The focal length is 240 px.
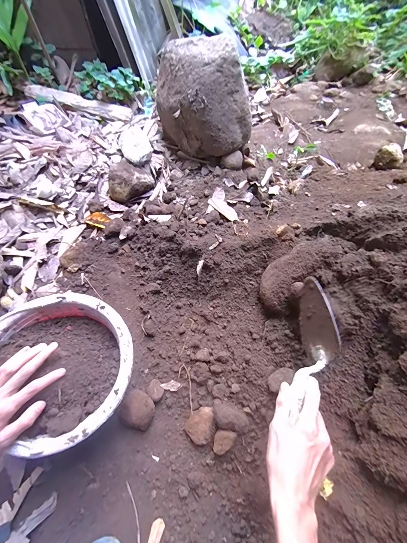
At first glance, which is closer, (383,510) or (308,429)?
(308,429)

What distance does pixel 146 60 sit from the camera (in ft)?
3.135

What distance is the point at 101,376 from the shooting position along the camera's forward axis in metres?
0.431

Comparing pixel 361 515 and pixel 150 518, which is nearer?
pixel 361 515

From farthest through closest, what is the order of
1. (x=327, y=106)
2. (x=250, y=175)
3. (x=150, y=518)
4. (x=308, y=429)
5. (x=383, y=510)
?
(x=327, y=106) > (x=250, y=175) > (x=150, y=518) > (x=383, y=510) > (x=308, y=429)

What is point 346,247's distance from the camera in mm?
474

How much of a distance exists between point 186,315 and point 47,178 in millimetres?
622

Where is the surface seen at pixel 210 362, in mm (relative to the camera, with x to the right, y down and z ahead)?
(16, 199, 522)

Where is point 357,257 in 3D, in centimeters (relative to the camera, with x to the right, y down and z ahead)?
(27.9, -2.5, 42.9)

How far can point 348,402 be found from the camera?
0.420 metres

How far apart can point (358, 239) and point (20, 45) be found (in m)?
1.298

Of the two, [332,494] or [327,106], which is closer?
[332,494]

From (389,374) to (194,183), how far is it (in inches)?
27.04

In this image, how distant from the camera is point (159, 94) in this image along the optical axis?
31.25 inches

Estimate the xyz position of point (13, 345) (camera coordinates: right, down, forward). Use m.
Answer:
(-0.340, 0.133, 0.426)

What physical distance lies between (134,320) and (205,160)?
0.561m

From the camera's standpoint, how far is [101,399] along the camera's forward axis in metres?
0.418

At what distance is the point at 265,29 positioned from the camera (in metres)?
1.133

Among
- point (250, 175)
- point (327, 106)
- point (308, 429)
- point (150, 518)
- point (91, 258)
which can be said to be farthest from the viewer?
point (327, 106)

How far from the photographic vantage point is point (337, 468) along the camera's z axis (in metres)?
0.383

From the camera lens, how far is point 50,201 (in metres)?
0.716

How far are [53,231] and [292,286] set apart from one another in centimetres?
65.8

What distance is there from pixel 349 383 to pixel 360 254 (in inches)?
9.18
